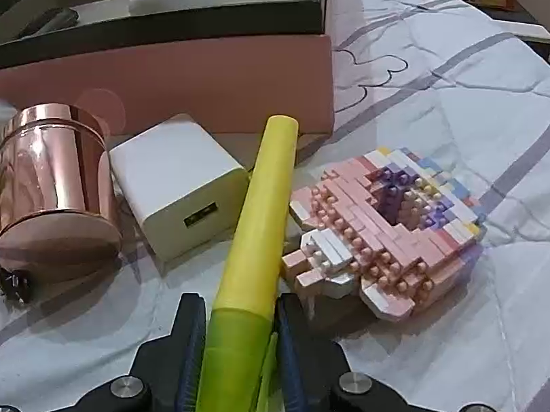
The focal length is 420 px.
Would the white cube at 182,183 turn out too wide for fingers spreading to 7 cm?
Answer:
Nope.
Is the yellow highlighter at 238,358 down or up from the white cube at 182,183 as it appears in the image?
Answer:
Down.
